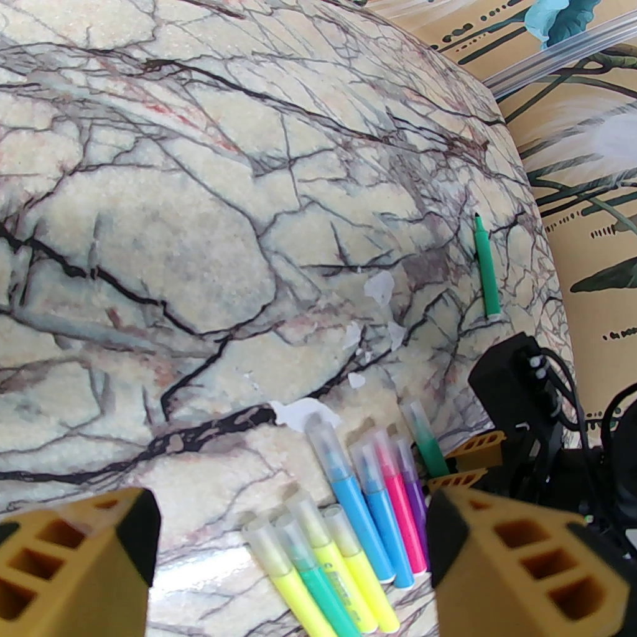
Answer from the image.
Q1. Could you work out how the pen cap at 263,540 must move to reach the green pen at 481,237, in terms of the camera's left/right, up/down and forward/back? Measure in cm. Use signs: + is right and down and forward.
A1. +21.9, -19.7, +22.1

Q2. With respect to the teal pen at 293,540, where is the green pen at 481,237 in depth from the camera: closer or farther?
A2. farther

Q3. Assuming the purple pen at 401,443 does not move, does the gripper need to slide leftward to line up with it? Write 1 for yes and 0 for no.
A3. 0

Q4. In image coordinates, is the teal pen at 293,540 located right or left of the purple pen at 401,443?
A4. left

Q5. Is the green pen at 481,237 a place that the purple pen at 401,443 reaches by moving closer to the camera or farther from the camera?
A5. farther

Q6. Ignoring horizontal offset, is the purple pen at 401,443 down or up from the pen cap at 263,540 in the frame?
A6. up

Q7. To bring the teal pen at 293,540 over to the green pen at 481,237, does the robot need to move it down or up in the image?
A7. up

